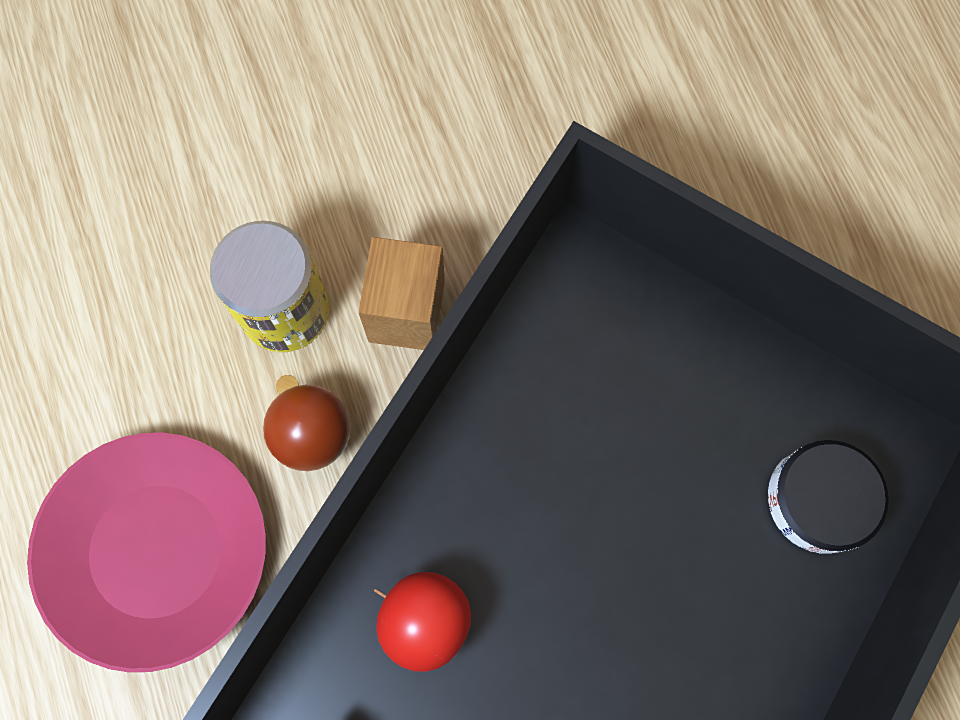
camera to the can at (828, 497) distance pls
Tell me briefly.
Maybe 791 mm.
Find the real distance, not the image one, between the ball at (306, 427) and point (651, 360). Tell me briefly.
Looks like 285 mm.
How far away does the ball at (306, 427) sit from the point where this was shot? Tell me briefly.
That's 771 mm.
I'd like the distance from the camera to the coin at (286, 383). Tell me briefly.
Roughly 844 mm.
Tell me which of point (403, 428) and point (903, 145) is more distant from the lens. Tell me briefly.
It's point (903, 145).
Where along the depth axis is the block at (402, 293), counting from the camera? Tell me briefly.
That's 777 mm.
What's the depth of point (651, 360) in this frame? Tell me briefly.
Point (651, 360) sits about 852 mm away.
